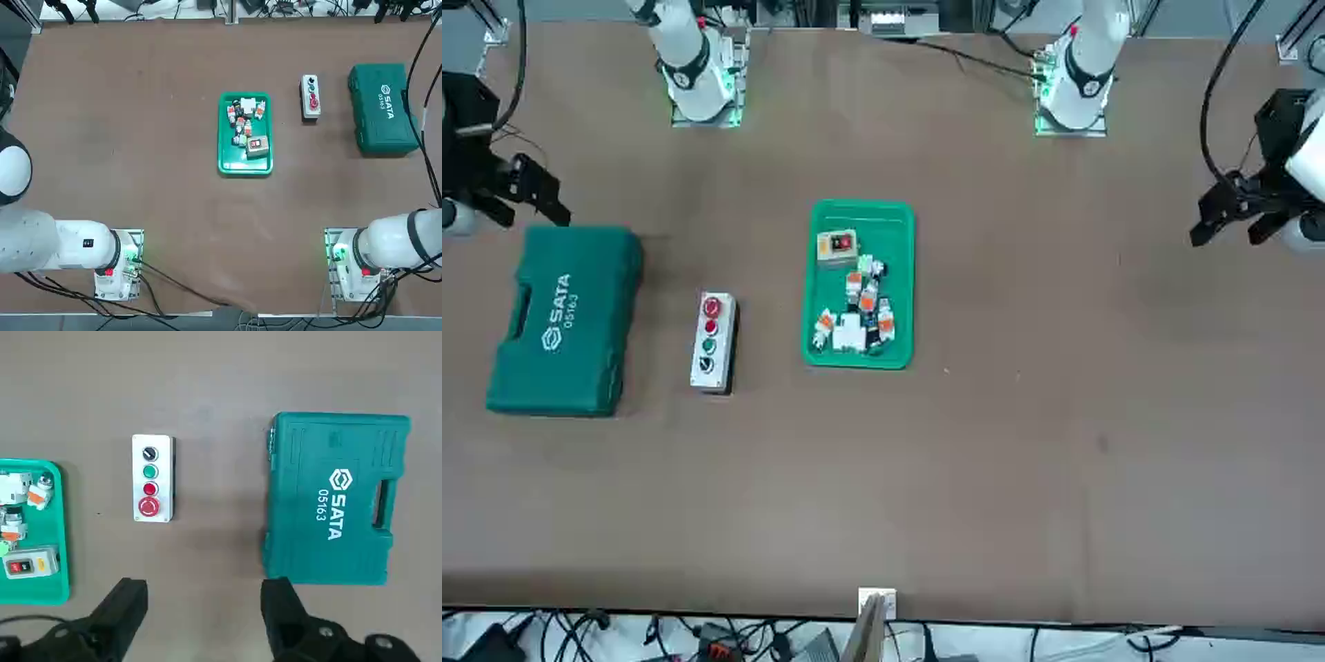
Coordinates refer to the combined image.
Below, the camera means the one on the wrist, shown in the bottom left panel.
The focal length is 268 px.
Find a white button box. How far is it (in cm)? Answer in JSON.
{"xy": [152, 478], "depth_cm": 50.8}
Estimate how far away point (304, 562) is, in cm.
54.0
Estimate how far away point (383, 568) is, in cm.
54.4
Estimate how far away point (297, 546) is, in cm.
53.3
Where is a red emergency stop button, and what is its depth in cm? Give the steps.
Pixel: (148, 507)
Opposite edges: (138, 507), (159, 507)
Apparent size = 159 - 138 = 21 px
Real size: about 3.9 cm
Distance = focal length * real size / apparent size = 268 * 3.9 / 21 = 49.8 cm
